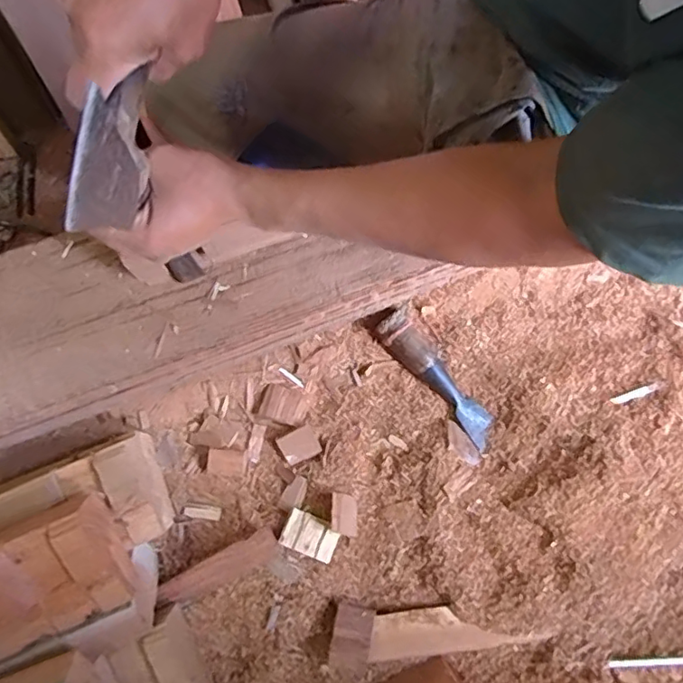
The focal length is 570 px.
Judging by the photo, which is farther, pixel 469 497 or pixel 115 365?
pixel 469 497

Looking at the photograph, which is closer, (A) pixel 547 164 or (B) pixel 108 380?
(A) pixel 547 164

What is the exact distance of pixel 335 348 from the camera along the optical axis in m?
0.736

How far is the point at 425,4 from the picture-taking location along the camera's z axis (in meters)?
0.447

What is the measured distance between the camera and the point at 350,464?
691 millimetres

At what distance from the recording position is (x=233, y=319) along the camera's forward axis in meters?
0.632

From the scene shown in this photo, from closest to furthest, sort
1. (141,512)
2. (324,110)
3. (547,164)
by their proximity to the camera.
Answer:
(547,164) → (324,110) → (141,512)

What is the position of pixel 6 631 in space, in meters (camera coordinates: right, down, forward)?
(-0.321, 0.279, 0.550)

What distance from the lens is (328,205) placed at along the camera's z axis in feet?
1.361

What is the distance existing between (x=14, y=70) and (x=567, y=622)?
65.08 inches

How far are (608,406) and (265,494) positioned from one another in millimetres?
435

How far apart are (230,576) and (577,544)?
15.70 inches

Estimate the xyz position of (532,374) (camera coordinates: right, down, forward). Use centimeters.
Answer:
(24.1, 4.2, 72.3)

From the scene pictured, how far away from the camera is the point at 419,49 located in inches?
17.23

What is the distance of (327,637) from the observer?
0.628m

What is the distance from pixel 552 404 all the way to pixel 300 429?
0.310m

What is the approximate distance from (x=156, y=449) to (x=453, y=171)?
50.2cm

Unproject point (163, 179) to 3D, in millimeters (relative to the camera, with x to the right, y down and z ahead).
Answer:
(-135, -124, 437)

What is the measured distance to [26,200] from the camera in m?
1.449

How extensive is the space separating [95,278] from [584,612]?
664 millimetres

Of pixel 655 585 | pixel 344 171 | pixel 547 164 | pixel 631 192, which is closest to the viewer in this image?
pixel 631 192

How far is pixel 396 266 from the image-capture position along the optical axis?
64.6 centimetres

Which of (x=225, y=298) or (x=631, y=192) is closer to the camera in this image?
(x=631, y=192)
